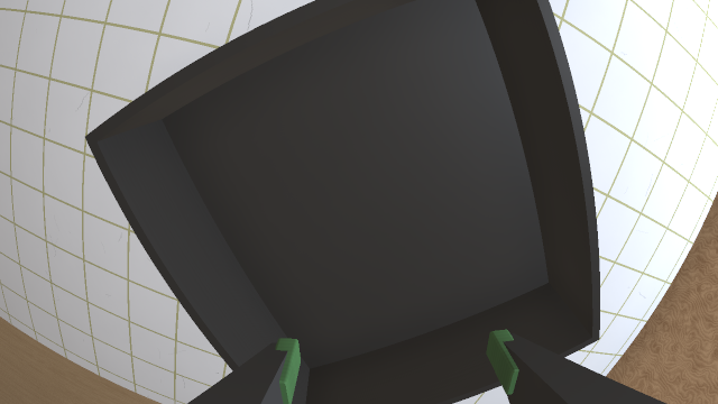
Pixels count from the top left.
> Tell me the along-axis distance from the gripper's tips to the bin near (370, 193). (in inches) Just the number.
6.4
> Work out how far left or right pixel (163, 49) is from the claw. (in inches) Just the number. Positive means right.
-6.1
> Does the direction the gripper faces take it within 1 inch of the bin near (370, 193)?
Yes.
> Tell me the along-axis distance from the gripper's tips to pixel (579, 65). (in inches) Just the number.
6.1
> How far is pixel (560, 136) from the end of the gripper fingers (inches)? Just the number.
6.0
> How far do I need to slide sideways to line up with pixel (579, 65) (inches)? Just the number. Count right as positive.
+6.2
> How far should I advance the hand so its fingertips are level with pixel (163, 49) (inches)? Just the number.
5.8
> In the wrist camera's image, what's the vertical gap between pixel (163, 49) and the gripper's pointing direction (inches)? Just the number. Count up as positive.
+4.9
